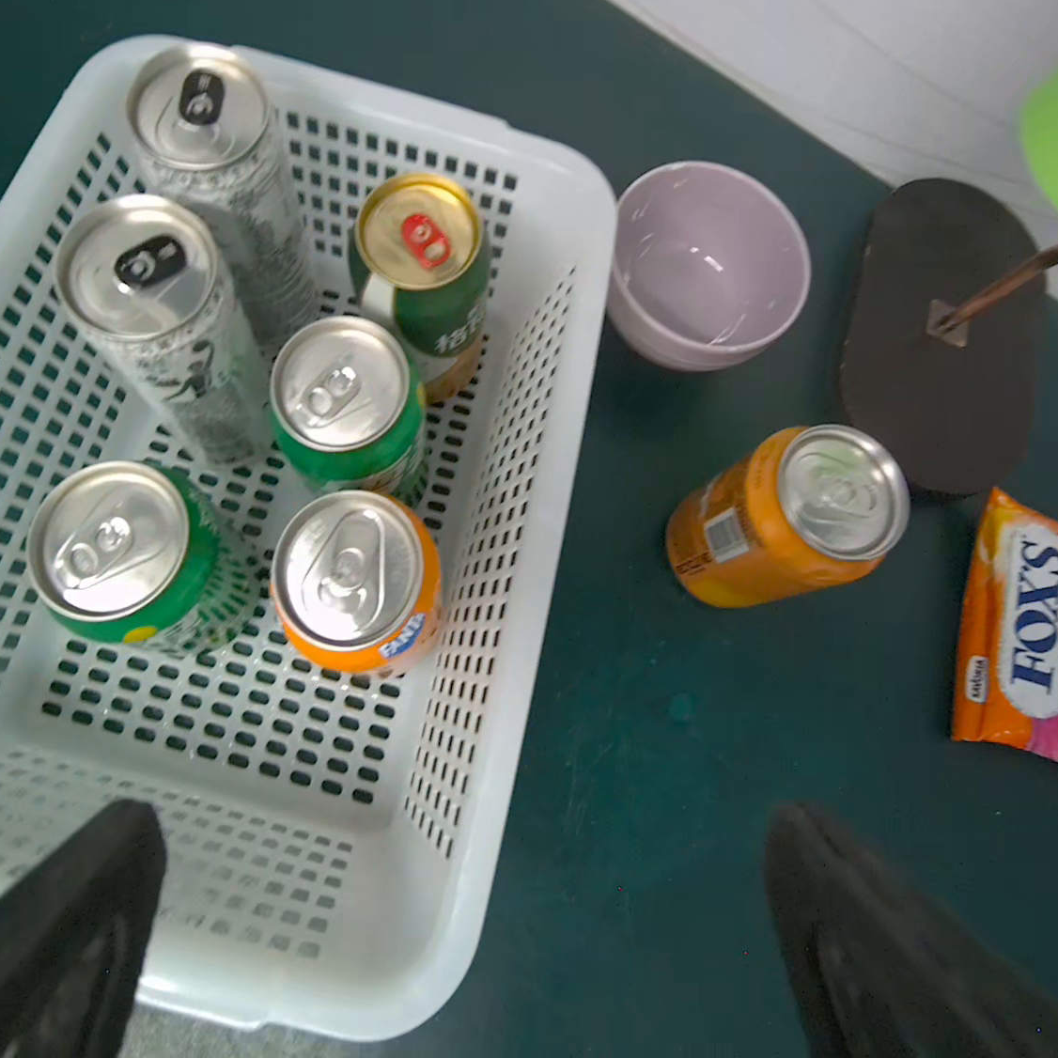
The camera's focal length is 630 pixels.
Question: Compute the real length of the orange can seen at (800, 520).
[a] 11.5 centimeters [b] 22.7 centimeters [c] 5.8 centimeters
Answer: a

Question: What's the depth of the bowl seen at (711, 249) in this frame?
[a] 74.0 centimeters [b] 40.1 centimeters
Answer: b

Question: will need to grip the orange can seen at (800, 520), how wide is it
[a] 6.5 centimeters [b] 3.7 centimeters
Answer: a

